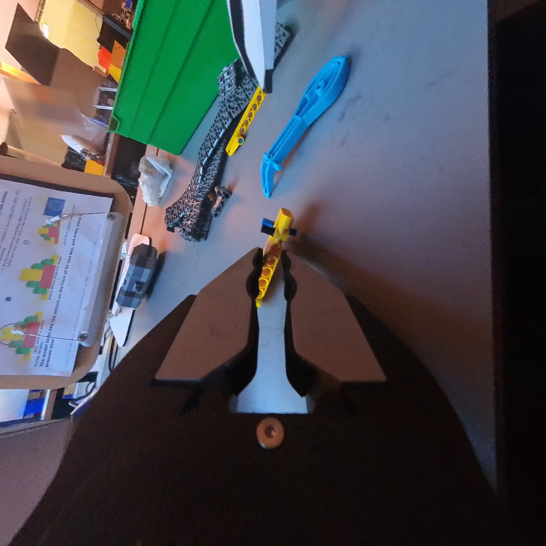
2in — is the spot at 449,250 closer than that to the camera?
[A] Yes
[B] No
[B] No

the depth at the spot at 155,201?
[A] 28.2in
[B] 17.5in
[B] 17.5in

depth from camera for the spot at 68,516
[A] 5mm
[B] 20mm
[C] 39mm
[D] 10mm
[C] 39mm

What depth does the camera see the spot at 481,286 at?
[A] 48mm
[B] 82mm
[B] 82mm

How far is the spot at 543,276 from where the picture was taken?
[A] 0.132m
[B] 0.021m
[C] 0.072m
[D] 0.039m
[C] 0.072m

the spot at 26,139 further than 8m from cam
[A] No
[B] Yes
[A] No

